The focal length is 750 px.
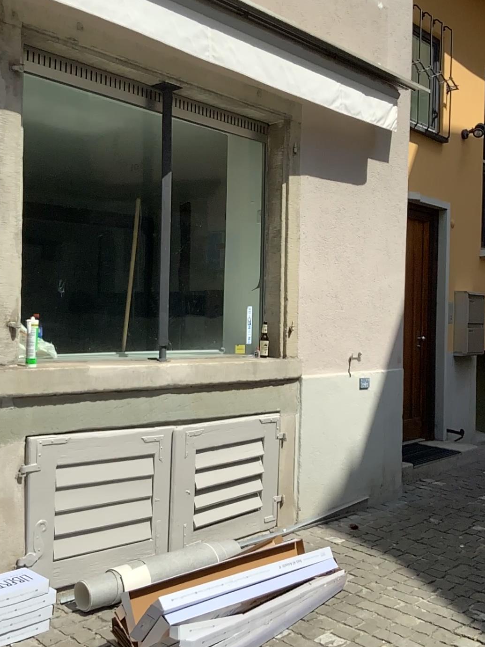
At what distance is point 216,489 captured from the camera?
14.3ft

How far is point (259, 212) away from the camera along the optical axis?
15.9ft

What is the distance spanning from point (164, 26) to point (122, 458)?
2.17 metres

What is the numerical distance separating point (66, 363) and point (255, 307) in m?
1.57

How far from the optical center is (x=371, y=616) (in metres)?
3.53

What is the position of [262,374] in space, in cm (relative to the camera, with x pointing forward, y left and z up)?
(462, -13, -31)

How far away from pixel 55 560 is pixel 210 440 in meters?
1.10

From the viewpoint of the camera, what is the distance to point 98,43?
3.73 meters

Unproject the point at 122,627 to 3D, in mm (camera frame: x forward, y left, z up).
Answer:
(3051, 486, -1229)

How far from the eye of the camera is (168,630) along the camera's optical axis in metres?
2.94

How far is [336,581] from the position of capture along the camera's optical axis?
12.5ft

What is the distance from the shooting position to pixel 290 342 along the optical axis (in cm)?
489

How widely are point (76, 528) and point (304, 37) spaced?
3.19 metres

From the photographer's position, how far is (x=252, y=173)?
4.89 metres

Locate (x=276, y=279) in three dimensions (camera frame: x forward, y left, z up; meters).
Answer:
(4.82, -0.22, 0.28)

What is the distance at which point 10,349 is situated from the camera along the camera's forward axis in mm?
3377
